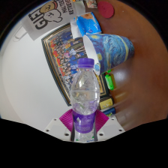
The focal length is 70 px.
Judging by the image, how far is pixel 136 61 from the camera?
0.12 metres

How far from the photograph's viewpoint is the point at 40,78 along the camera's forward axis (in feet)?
1.58

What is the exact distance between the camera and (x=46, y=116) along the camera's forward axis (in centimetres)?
61.8

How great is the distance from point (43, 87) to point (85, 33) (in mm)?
539

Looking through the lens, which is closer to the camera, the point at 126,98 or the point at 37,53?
the point at 126,98

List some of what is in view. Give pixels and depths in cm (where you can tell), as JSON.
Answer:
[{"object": "patterned paper cup", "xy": [116, 48], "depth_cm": 9.1}, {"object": "round white table", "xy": [22, 82]}, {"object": "purple-capped water bottle", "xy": [85, 88]}]

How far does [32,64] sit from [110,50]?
62.9cm

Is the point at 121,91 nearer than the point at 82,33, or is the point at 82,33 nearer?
the point at 82,33

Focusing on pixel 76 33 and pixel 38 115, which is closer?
pixel 76 33

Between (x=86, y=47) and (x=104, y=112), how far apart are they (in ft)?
1.43

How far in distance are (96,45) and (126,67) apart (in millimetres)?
145

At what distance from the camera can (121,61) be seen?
0.11m

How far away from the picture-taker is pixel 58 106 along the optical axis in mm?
579

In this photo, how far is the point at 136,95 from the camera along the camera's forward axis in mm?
152

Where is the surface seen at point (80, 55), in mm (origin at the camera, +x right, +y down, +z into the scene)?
(-24, -174, 385)

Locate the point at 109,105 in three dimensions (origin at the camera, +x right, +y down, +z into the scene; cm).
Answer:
(16.4, 14.4, 39.7)

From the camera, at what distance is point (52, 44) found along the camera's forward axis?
37.2 cm

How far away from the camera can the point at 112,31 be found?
141mm
